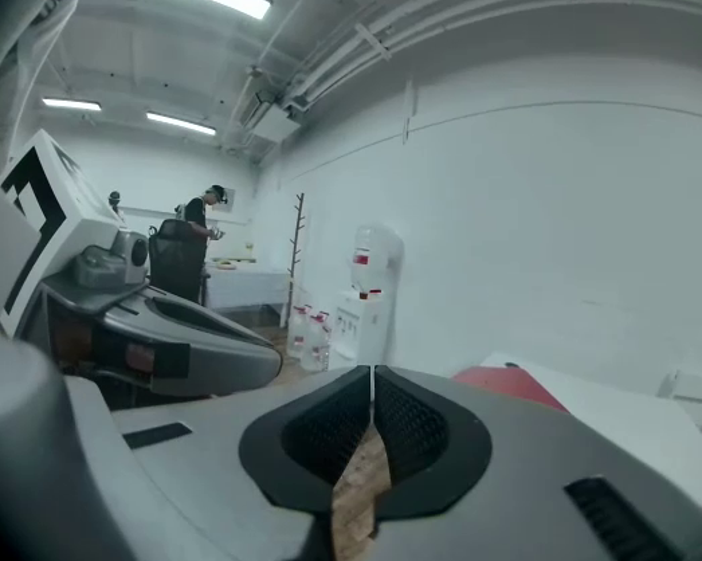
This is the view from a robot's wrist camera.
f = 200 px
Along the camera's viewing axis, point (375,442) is 1.1 m out.
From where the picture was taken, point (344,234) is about 1.8 m away.
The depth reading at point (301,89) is 1.5 m.
